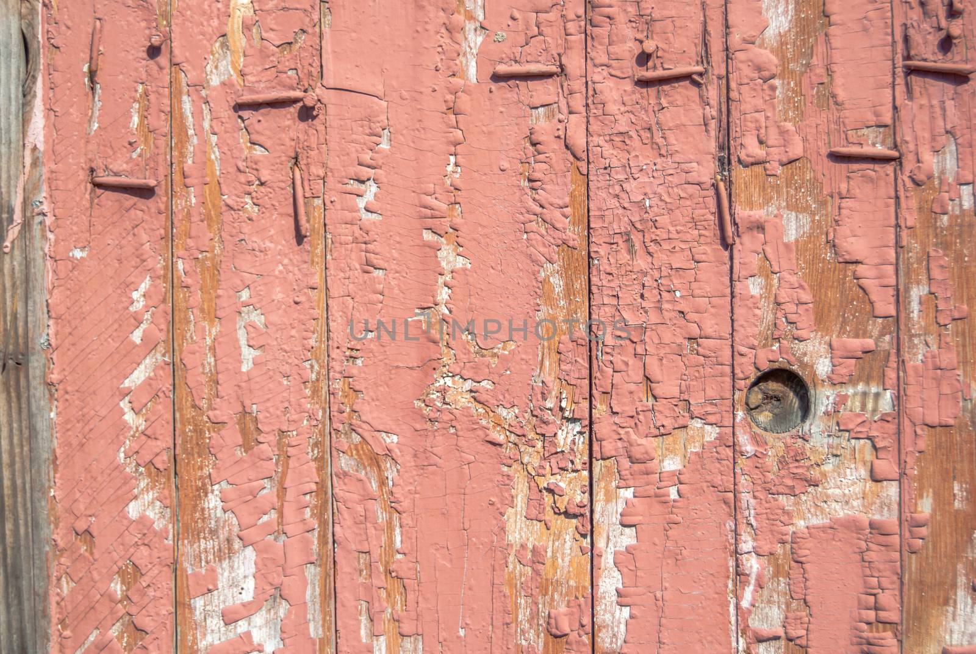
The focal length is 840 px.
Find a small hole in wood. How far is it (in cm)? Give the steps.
Pixel: (778, 401)
Edges: (749, 418), (805, 383)
Apparent size = √((805 − 749)² + (418 − 383)²) = 66 px
Real size ≈ 4.0 cm
Depth = focal length × real size / apparent size = 840 × 4.0 / 66 = 50.9 cm
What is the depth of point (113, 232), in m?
0.48
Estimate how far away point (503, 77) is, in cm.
49.4
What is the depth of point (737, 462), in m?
0.50
